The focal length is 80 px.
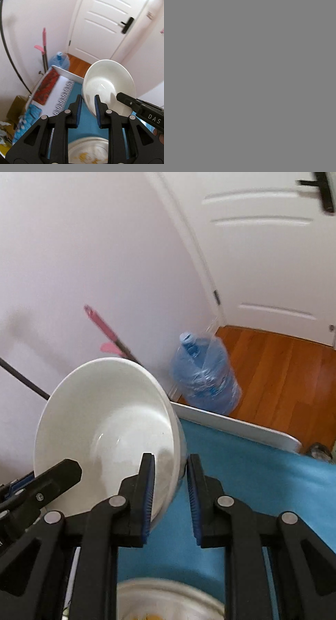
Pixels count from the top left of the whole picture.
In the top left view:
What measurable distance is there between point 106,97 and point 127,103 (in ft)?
0.15

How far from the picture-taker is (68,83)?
0.31 metres

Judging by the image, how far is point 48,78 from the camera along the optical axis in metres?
0.27

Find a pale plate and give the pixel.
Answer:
[88, 151]

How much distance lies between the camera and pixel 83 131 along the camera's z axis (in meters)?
0.22

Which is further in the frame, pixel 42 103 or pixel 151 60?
pixel 151 60

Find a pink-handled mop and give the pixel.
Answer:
(44, 48)

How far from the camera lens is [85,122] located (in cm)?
23.7

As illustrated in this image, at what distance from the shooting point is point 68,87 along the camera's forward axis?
301 mm

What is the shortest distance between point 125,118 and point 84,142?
192mm

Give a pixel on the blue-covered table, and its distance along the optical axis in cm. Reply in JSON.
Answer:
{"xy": [87, 120], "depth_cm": 24.2}

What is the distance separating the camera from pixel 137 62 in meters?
0.70

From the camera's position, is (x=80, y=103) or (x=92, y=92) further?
(x=92, y=92)

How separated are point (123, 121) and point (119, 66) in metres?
0.11

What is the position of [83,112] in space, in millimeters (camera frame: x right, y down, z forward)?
(3, 106, 256)

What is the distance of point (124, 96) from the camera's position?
0.453 feet

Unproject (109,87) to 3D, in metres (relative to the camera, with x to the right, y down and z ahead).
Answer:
(0.059, 0.011, 0.161)

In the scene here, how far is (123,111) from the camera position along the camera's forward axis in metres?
0.14

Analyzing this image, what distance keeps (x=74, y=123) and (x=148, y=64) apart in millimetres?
775

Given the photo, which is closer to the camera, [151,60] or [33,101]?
[33,101]
